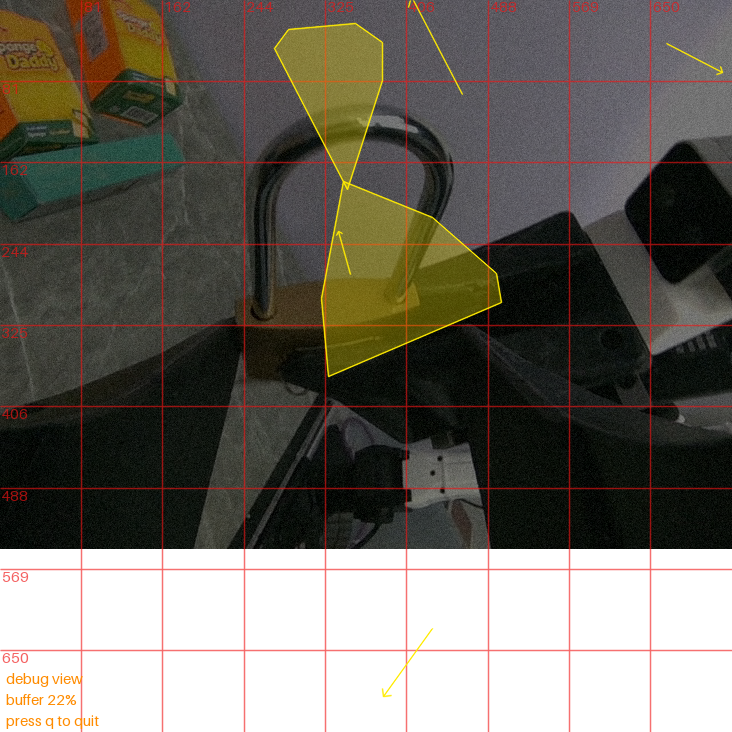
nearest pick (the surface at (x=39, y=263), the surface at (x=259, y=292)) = The surface at (x=259, y=292).
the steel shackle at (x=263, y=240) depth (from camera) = 110 mm.
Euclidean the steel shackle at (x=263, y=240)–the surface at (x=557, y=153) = 613 mm.
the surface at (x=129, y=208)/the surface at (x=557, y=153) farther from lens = The surface at (x=557, y=153).
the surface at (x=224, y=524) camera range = 481 mm.
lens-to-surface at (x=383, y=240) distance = 751 mm.
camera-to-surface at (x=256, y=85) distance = 697 mm.
